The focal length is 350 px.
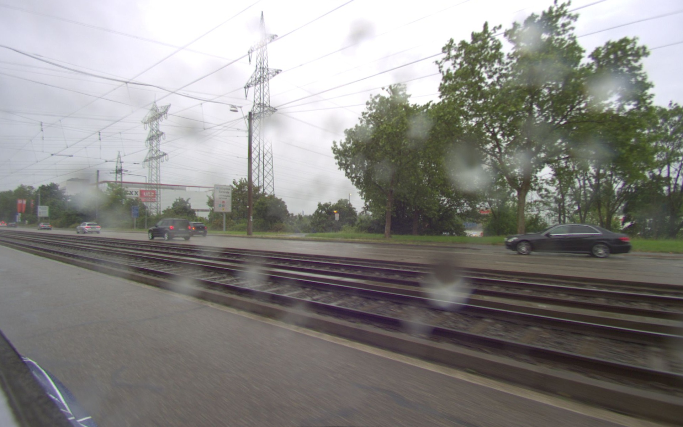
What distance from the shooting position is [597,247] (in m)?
15.1

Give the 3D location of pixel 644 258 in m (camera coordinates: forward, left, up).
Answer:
(14.53, -12.60, -1.84)

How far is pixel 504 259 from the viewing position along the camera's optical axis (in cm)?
1393

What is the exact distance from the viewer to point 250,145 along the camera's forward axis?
34724 mm

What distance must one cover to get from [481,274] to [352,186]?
72.8ft

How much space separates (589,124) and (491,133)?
691 cm

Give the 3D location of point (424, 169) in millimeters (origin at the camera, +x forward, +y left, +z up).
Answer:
(32553, -8108, 3838)

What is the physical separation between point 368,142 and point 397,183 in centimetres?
367

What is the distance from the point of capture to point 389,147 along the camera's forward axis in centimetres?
2856

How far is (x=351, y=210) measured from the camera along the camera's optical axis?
67.2 metres

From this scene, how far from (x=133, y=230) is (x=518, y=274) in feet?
216

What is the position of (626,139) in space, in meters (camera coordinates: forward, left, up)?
(18.19, -14.88, 3.62)

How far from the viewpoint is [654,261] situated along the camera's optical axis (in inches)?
521

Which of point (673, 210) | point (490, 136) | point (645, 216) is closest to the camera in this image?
point (490, 136)

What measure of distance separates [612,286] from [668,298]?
1133 mm

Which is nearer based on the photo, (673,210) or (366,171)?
(366,171)

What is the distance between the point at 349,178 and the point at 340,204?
3754 centimetres

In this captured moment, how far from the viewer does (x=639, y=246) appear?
47.5ft

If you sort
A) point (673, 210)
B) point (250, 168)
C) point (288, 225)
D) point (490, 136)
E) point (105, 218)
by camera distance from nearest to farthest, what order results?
point (490, 136)
point (250, 168)
point (673, 210)
point (288, 225)
point (105, 218)

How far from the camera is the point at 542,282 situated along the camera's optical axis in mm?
8442

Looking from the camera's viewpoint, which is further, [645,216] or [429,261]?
[645,216]

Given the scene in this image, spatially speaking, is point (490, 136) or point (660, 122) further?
point (490, 136)

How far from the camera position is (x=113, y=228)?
6670 cm
